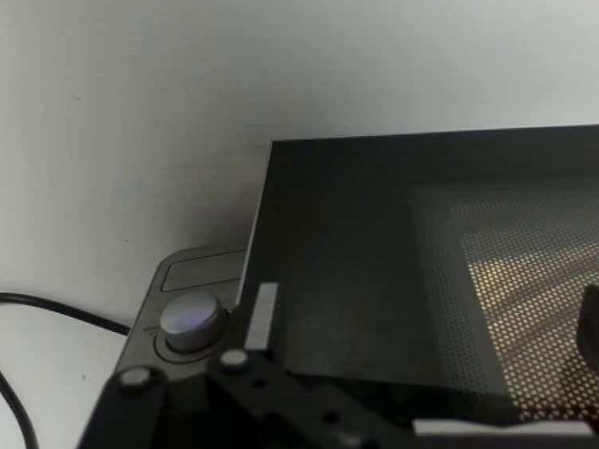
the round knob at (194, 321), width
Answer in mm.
About 30mm
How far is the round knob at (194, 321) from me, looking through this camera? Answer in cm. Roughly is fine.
About 26cm
